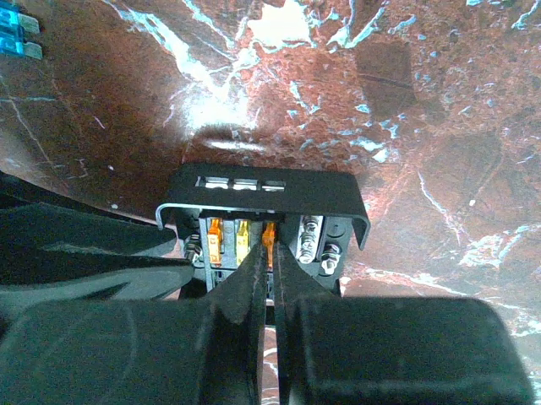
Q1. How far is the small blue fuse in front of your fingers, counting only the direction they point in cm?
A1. about 4.4 cm

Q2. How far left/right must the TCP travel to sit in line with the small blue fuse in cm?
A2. left 8.7 cm

